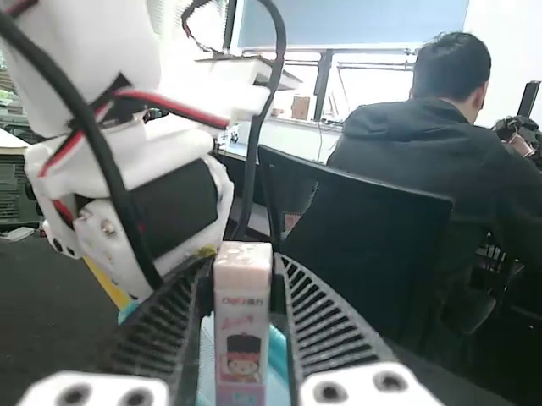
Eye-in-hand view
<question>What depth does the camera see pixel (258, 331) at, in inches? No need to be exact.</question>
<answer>5 inches from the camera.</answer>
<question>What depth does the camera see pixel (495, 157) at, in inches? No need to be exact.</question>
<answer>30 inches from the camera.</answer>
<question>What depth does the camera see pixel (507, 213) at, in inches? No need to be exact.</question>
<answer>30 inches from the camera.</answer>
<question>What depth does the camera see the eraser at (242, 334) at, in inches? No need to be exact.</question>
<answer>5 inches from the camera.</answer>
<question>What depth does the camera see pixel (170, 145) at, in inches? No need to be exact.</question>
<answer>6 inches from the camera.</answer>
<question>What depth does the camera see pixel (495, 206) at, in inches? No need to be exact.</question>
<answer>30 inches from the camera.</answer>
